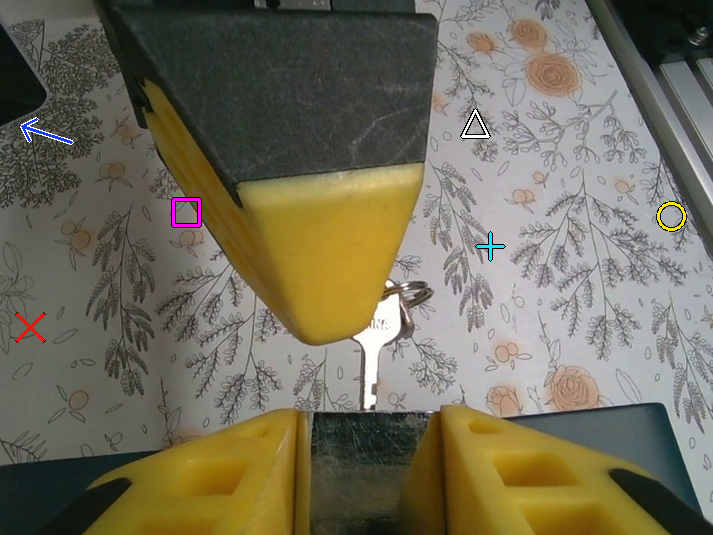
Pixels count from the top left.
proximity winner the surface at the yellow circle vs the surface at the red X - the surface at the red X
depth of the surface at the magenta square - 256 millimetres
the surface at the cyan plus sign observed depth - 257 millimetres
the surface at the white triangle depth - 289 millimetres
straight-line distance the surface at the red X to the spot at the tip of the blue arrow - 134 millimetres
